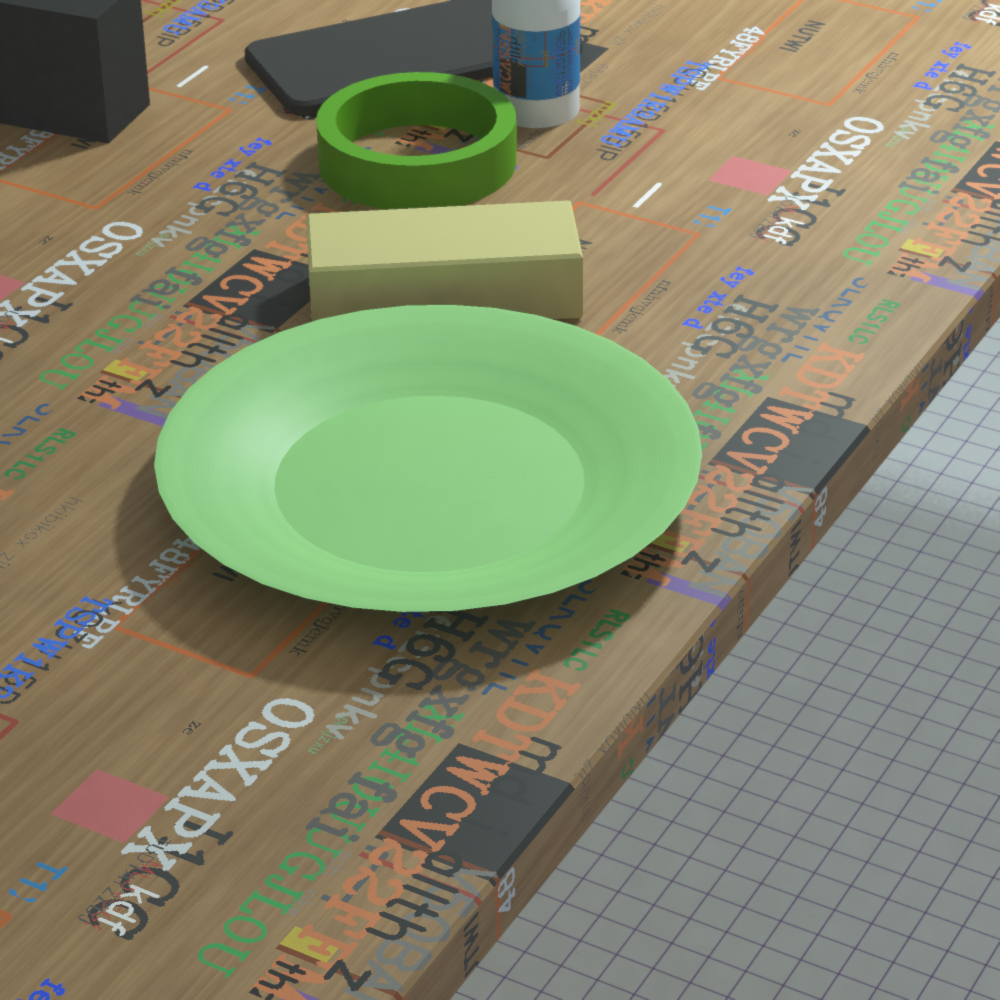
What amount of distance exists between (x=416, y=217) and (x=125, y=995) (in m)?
0.451

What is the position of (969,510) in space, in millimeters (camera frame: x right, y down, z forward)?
(411, 9, 2535)

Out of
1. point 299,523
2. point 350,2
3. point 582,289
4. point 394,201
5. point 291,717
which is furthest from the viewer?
point 350,2

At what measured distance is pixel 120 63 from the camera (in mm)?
1389

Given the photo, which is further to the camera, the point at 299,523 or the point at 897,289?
the point at 897,289

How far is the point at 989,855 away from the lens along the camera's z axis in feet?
7.118

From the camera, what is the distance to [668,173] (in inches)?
53.73

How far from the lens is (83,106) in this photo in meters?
1.388

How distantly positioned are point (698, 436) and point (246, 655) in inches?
8.13

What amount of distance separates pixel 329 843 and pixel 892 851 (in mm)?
1252

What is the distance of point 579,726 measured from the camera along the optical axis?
1.032 metres

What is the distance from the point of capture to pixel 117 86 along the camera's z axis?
1.391m

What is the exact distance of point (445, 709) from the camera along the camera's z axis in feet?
3.412

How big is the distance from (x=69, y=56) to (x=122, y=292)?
15.6 cm

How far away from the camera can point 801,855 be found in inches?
85.49

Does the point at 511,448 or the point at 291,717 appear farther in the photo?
the point at 511,448

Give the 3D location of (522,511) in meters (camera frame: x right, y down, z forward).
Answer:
(0.009, 0.004, 1.133)

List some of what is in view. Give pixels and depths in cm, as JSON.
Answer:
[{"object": "block", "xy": [447, 259], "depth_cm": 123.6}, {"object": "plate", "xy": [428, 458], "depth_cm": 116.4}]
